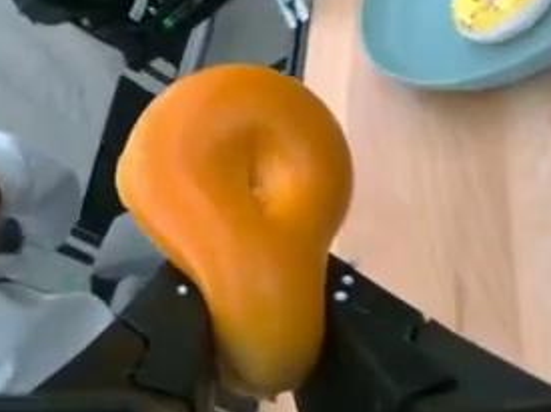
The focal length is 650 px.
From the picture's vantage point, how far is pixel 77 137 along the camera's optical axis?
7.392 ft

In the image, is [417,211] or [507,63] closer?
[507,63]

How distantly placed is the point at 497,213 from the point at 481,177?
0.021 m

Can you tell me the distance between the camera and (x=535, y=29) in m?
0.303

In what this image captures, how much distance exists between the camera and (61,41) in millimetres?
2266

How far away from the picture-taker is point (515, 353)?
25.0 centimetres

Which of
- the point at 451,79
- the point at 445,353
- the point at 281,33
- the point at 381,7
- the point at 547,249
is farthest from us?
the point at 281,33

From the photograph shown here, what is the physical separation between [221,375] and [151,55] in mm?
638

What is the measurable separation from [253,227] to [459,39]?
0.918 ft

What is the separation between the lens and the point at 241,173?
92 mm

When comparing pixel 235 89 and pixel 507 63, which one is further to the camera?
pixel 507 63

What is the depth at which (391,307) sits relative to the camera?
0.082 meters

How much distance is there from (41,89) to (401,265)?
6.970 feet

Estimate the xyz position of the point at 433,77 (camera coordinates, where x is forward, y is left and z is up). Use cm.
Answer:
(33.6, -7.8, 6.5)

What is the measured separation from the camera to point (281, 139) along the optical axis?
0.310ft

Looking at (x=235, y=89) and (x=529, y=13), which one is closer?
(x=235, y=89)

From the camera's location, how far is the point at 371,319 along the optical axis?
0.256ft

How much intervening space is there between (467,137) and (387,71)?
0.206ft

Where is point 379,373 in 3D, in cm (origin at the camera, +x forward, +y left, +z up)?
(6.8, -1.0, -1.7)

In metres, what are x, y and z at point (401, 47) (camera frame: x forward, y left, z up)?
(0.366, -0.069, 0.088)

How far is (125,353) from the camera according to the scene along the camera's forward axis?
6.6cm

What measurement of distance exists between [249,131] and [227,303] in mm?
25

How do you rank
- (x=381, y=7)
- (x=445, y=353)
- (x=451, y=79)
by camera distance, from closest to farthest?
(x=445, y=353)
(x=451, y=79)
(x=381, y=7)
